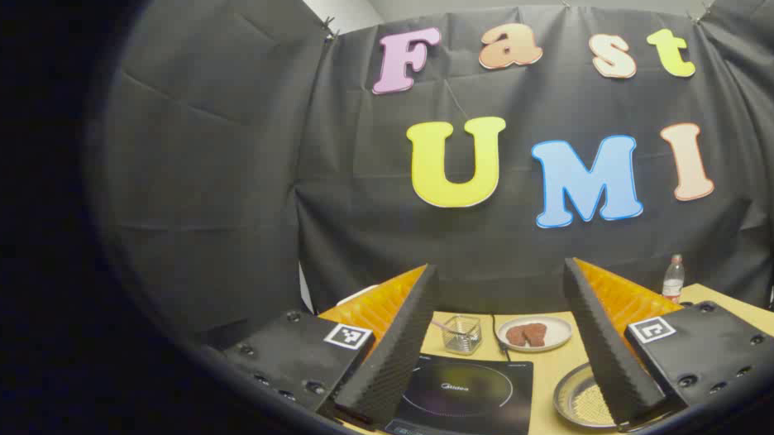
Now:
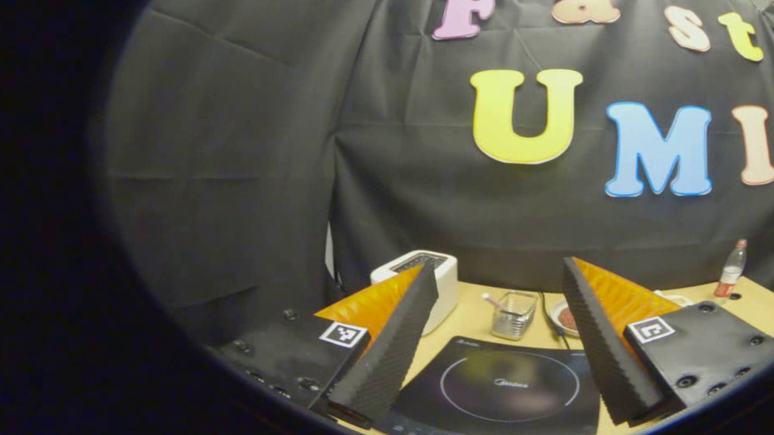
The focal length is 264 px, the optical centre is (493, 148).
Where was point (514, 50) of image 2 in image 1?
[444, 100]
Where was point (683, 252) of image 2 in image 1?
[624, 270]
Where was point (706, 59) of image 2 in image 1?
[632, 84]
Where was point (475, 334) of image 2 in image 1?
[431, 351]
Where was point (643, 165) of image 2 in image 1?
[570, 197]
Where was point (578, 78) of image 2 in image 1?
[501, 124]
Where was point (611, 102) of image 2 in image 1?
[535, 142]
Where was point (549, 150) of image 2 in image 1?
[479, 193]
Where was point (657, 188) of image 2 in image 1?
[587, 216]
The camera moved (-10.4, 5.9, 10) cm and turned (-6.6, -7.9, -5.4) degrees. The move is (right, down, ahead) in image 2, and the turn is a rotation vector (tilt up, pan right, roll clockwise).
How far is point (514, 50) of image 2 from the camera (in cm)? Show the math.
Match in image 1: (444, 100)
Lens distortion: too large to triangulate
Estimated depth ≈ 87.1 cm
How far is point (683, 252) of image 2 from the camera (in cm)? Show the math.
Match in image 1: (624, 270)
Lens distortion: too large to triangulate
Estimated depth ≈ 63.3 cm
